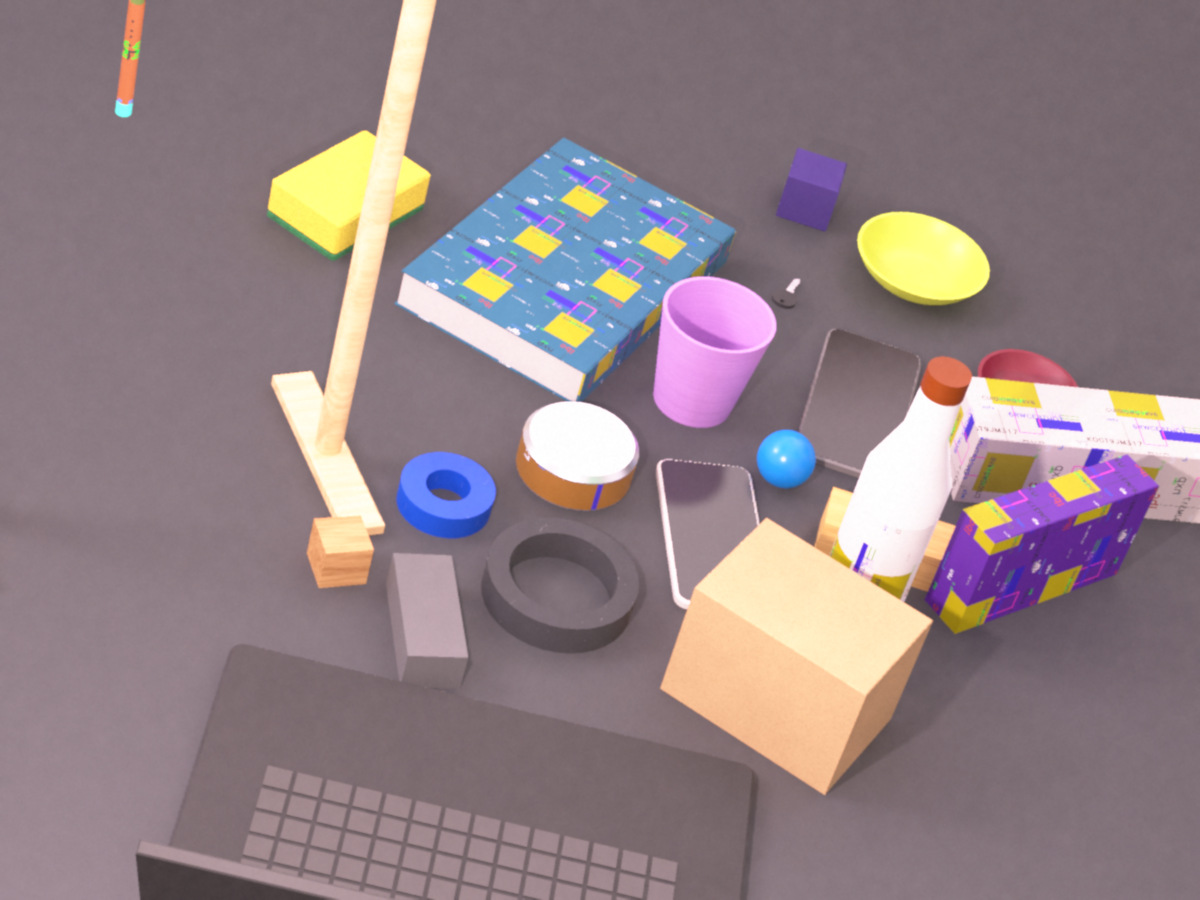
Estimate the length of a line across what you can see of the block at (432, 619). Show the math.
True size ≈ 4.5 cm
Opposite edges: (392, 625), (461, 616)
Size in pixels = √((461 - 392)² + (625 - 616)²) = 70 px
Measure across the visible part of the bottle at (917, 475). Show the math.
True size ≈ 5.9 cm
Opposite edges: (869, 456), (950, 489)
Size in pixels = √((950 - 869)² + (489 - 456)²) = 87 px
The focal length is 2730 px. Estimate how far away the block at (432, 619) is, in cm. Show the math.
Depth = focal length × true size / size in pixels = 2730 × 4.5 / 70 = 175.5 cm
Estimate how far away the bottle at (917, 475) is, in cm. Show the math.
Depth = focal length × true size / size in pixels = 2730 × 5.9 / 87 = 185.1 cm
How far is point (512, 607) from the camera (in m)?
1.83
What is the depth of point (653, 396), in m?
2.06
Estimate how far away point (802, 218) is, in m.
2.26
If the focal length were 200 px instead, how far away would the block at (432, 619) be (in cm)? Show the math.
Depth = focal length × true size / size in pixels = 200 × 4.5 / 70 = 12.9 cm
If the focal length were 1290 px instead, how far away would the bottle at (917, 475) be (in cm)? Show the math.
Depth = focal length × true size / size in pixels = 1290 × 5.9 / 87 = 87.5 cm
